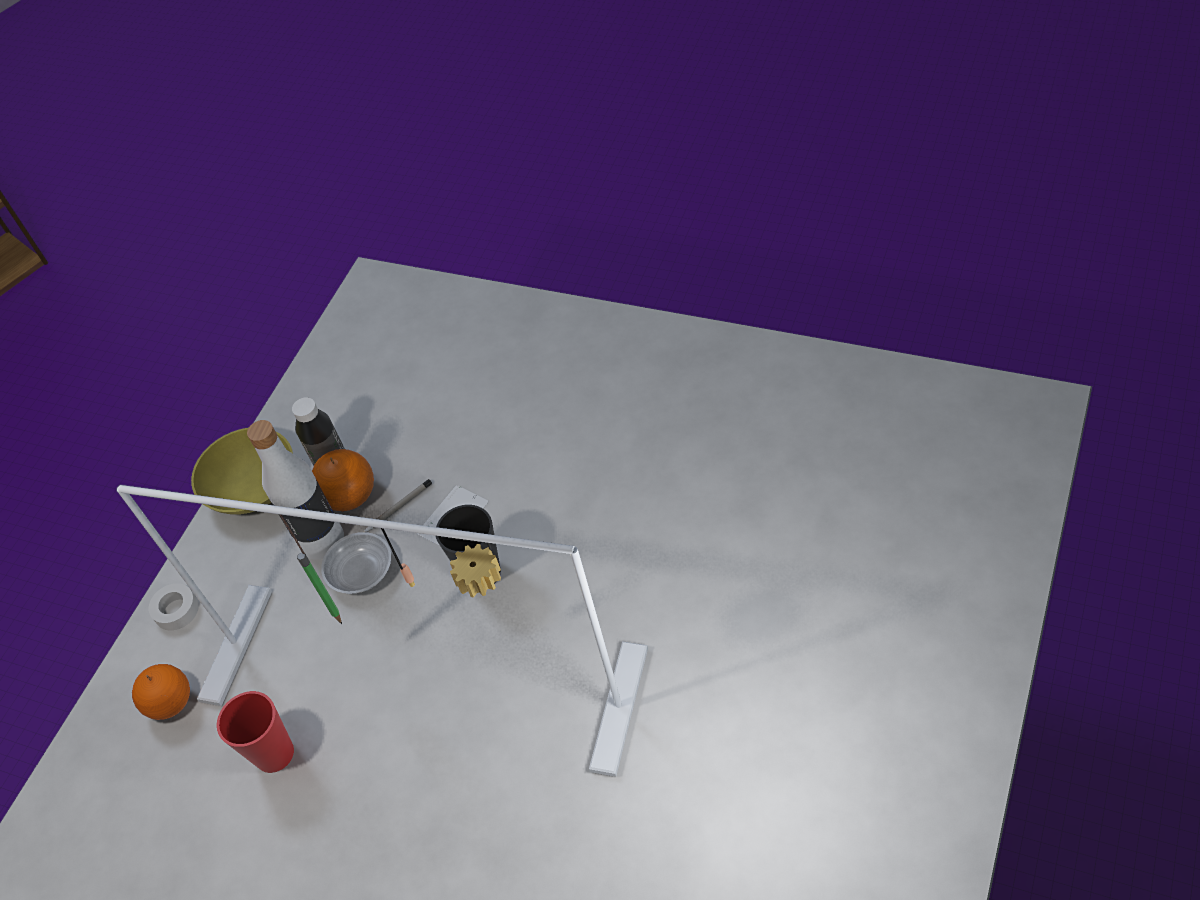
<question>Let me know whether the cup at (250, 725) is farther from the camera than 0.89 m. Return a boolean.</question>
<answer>True</answer>
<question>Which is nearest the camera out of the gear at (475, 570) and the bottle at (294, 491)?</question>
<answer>The gear.</answer>
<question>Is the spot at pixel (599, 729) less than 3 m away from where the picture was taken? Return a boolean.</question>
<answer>True</answer>
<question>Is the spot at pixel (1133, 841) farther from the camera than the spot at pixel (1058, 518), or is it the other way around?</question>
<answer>The spot at pixel (1133, 841).</answer>
